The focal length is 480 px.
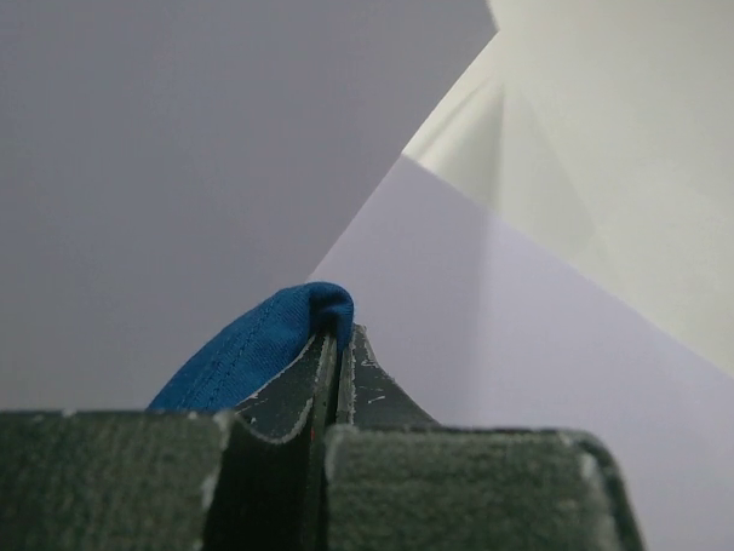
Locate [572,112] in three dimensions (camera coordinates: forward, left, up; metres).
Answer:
(1.018, -0.443, 0.353)

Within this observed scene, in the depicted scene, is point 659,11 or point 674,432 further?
point 659,11

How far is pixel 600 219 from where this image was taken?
0.924 meters

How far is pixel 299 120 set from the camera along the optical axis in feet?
2.646

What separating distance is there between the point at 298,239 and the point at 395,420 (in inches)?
36.38

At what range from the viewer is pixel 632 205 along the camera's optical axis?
914 millimetres

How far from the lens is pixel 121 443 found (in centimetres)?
3.2

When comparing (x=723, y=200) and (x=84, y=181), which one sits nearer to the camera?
(x=84, y=181)

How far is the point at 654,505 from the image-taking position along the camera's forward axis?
0.731 m

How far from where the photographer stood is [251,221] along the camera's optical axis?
33.99 inches

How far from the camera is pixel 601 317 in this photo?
857 millimetres

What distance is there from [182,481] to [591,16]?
4.314 ft

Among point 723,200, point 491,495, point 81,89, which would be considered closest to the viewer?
point 491,495

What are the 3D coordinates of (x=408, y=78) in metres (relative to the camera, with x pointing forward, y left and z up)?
(0.939, -0.083, 0.392)

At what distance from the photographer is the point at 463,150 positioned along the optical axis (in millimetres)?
1068

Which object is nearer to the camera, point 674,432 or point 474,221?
point 674,432

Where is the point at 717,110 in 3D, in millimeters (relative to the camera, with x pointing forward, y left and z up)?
(916, -682, 320)

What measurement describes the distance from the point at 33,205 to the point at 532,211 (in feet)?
2.797

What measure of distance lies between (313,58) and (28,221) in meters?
0.470

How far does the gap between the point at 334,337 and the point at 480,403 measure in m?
0.783

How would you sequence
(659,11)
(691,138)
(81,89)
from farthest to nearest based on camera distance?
(659,11), (691,138), (81,89)

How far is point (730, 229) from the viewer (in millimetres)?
839

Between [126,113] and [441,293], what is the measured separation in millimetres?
630
